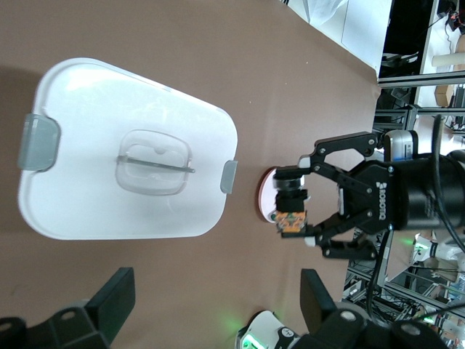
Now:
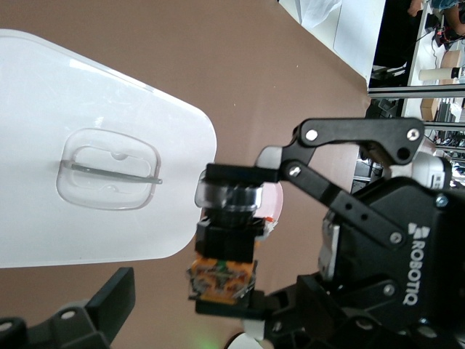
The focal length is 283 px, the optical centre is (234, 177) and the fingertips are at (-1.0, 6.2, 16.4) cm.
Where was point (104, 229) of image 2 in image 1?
[151, 210]
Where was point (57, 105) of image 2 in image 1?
[114, 112]
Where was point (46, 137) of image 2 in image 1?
[108, 138]
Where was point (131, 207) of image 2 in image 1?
[170, 193]
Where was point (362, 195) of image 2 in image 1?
[352, 172]
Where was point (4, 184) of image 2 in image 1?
[81, 175]
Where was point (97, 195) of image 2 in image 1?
[145, 183]
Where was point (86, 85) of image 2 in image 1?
[135, 95]
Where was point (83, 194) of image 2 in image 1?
[134, 182]
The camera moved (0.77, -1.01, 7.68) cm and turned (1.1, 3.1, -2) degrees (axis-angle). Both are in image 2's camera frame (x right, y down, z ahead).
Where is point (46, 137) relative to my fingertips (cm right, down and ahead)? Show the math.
In image 1: (108, 138)
Lens distortion: small
With the camera's turn undone = (108, 138) rotated by (-1.1, -3.1, 2) degrees = (91, 138)
Shift in x = 91 - 46 = 45 px
Pixels from centre = 91 - 234 = -143 px
Depth = (focal length * move right - pixels from centre * move ahead) / shift = (283 * 0.77 - (-143) * 7.68) / 45 = (217.91 - (-1098.24)) / 45 = 1316.15 / 45 = 29.2 cm
Right of the camera ~ -19.6 cm
Down from the camera ~ -4.2 cm
From the fingertips = (right, down, depth) - fingertips = (-19.6, -4.2, 29.2) - (-1.0, 6.2, 16.4) = (-18.6, -10.4, 12.8) cm
Would closing now pinch that exact spot? no
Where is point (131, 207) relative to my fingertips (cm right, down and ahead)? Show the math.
In image 1: (170, 193)
Lens distortion: small
With the camera's turn undone = (170, 193) rotated by (-1.1, -3.1, 2) degrees = (153, 196)
Shift in x = 153 - 131 = 22 px
Pixels from centre = 153 - 234 = -81 px
Depth = (focal length * move right - pixels from centre * move ahead) / shift = (283 * 0.77 - (-81) * 7.68) / 22 = (217.91 - (-622.08)) / 22 = 839.99 / 22 = 38.2 cm
Right of the camera ~ -14.1 cm
Down from the camera ~ 4.1 cm
From the fingertips = (right, down, depth) - fingertips = (-14.1, 4.1, 38.2) - (-1.0, 6.2, 16.4) = (-13.1, -2.1, 21.8) cm
Would closing now pinch that exact spot? no
